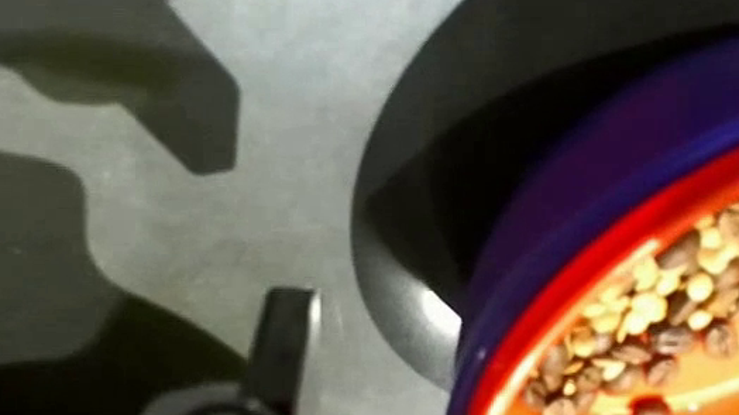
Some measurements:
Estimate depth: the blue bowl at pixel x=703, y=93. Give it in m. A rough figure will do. 0.17 m
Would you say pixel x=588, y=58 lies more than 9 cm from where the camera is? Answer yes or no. yes
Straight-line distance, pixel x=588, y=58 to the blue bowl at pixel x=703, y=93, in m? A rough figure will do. 0.03 m
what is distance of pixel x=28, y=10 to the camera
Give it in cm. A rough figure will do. 17 cm
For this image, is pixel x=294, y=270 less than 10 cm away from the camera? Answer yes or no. no
